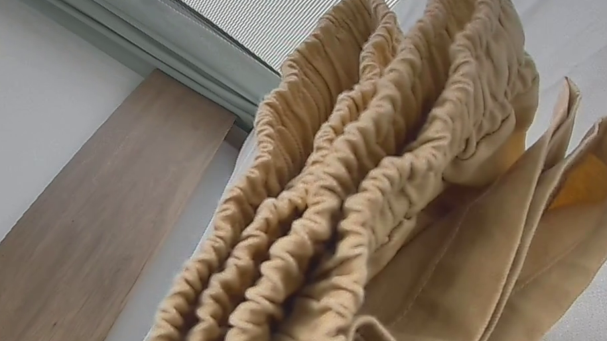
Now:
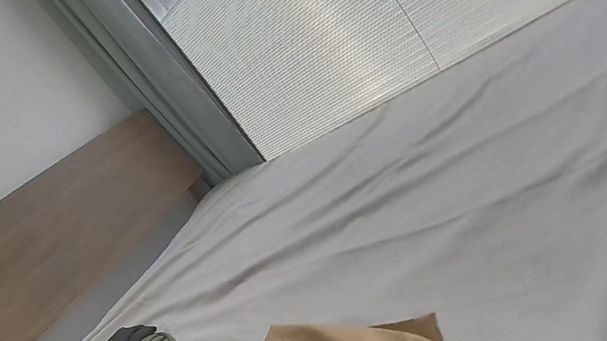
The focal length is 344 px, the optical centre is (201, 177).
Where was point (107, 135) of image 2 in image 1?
[125, 107]
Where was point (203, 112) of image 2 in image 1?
[218, 54]
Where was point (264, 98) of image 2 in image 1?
[279, 20]
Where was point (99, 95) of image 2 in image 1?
[107, 69]
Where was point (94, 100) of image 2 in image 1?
[103, 76]
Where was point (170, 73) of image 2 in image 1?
[170, 23]
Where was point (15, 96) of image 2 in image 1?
[18, 96]
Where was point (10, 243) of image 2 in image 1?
[52, 246]
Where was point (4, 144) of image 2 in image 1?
[21, 147]
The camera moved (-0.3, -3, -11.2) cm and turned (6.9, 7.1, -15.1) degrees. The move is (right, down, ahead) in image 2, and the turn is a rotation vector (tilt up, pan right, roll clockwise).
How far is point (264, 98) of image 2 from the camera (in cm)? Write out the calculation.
In image 1: (279, 20)
Lens distortion: too large to triangulate
Depth by eye ≈ 133.3 cm
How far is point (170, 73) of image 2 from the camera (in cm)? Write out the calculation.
In image 1: (170, 23)
Lens distortion: too large to triangulate
Depth by eye ≈ 133.0 cm
